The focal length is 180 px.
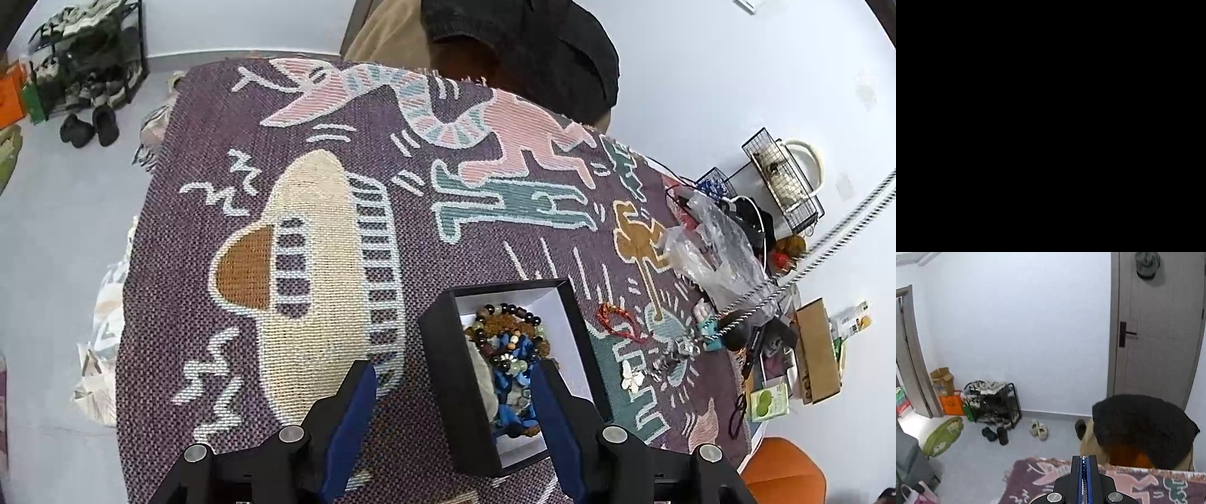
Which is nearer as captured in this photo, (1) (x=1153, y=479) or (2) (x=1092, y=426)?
(1) (x=1153, y=479)

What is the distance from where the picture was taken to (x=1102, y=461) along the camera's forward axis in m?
0.73

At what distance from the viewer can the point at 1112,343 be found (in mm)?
1581

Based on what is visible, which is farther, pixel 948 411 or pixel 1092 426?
pixel 948 411

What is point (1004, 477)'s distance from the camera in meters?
0.67

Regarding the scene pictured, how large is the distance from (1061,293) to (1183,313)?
1.09 metres

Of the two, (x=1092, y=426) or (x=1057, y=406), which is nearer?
(x=1092, y=426)

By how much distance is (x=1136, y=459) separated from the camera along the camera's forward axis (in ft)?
2.47

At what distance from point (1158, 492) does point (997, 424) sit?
186.5 centimetres

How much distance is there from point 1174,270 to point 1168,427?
1.38 metres

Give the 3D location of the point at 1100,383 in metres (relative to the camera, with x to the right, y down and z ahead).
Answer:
(0.493, 0.053, 1.792)

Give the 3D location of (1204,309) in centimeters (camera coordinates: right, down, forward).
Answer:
(129.7, -71.1, 113.0)

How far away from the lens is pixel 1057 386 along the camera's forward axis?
6.419 feet

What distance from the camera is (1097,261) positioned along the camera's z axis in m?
1.32

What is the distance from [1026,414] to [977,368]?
0.85 metres

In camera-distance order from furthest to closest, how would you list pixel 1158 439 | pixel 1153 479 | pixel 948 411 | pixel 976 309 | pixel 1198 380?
pixel 948 411 > pixel 976 309 > pixel 1198 380 > pixel 1158 439 > pixel 1153 479

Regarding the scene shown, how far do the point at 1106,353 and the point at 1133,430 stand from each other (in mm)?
1075

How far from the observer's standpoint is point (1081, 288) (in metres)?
1.47

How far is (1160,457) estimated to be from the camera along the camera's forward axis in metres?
0.61

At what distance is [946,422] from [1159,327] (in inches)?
112.62

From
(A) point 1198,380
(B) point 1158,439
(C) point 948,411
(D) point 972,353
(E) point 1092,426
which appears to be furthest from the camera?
(C) point 948,411

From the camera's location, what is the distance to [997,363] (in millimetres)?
2041

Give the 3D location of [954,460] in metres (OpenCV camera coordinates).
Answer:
(-1.106, 0.824, 1.672)
